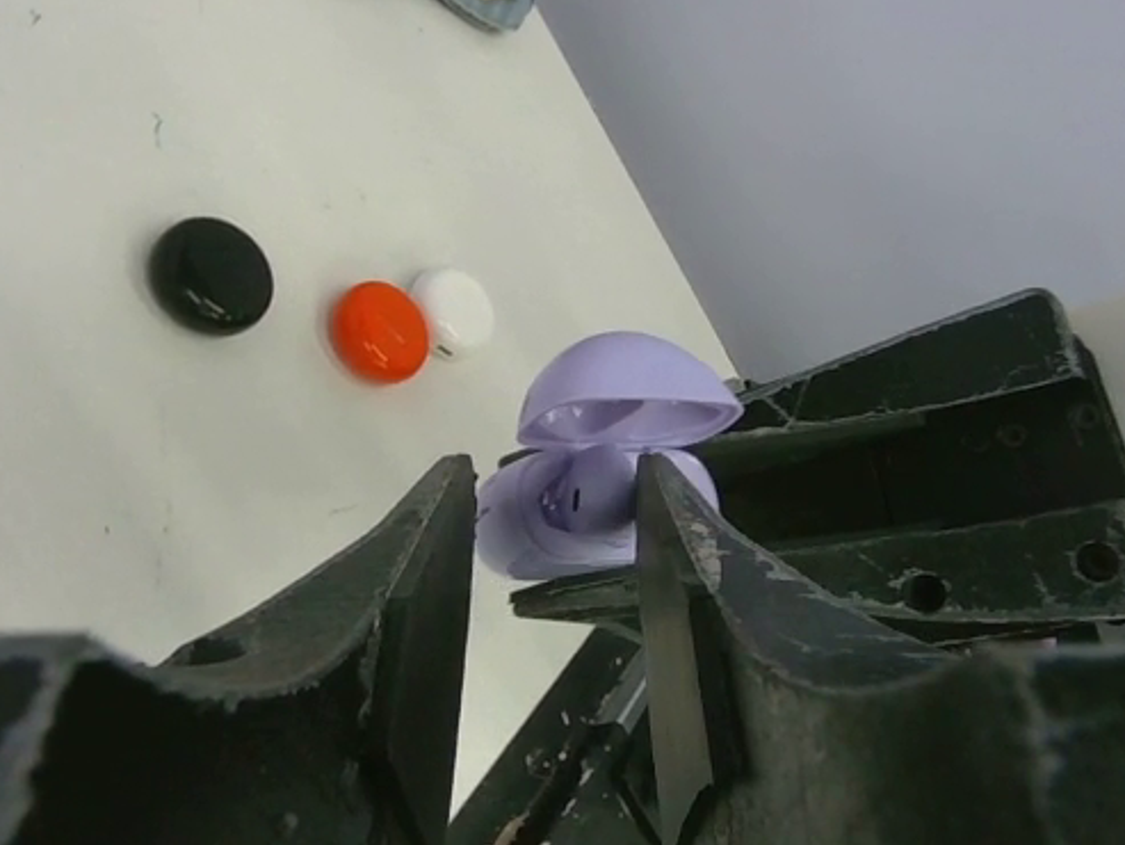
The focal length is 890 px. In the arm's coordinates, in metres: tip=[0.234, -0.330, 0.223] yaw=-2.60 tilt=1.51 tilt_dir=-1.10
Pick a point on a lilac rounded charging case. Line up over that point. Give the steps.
Lilac rounded charging case: pixel (621, 396)
Where the gripper would land: (540, 479)
Error right in the picture ≈ 0.002 m
Error up in the picture ≈ 0.011 m
Picture right, in the arm's axes = (cos(yaw), sin(yaw)) = (cos(-2.60), sin(-2.60)) = (-0.857, -0.516)
Picture up, in the arm's axes = (-sin(yaw), cos(yaw)) = (0.516, -0.857)
Move = error right × picture right + error up × picture up = 0.002 × (-0.857, -0.516) + 0.011 × (0.516, -0.857) = (0.004, -0.010) m
Goal = tip + move = (0.234, -0.330) + (0.004, -0.010) = (0.238, -0.340) m
Distance to move = √(0.004² + (-0.010)²) = 0.011 m
Lined up before the move (within 0.02 m)? 0.011 < 0.02, so yes
